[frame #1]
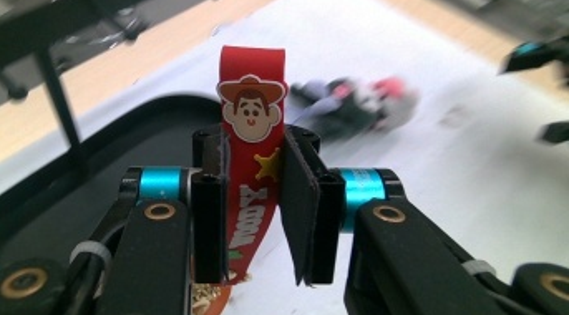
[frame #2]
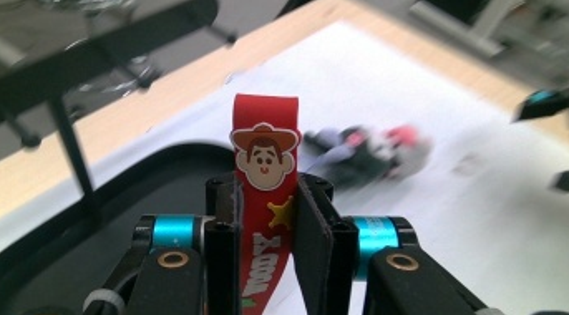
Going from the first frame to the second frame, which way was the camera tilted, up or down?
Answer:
up
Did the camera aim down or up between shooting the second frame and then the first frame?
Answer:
down
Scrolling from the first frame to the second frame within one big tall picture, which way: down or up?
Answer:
up
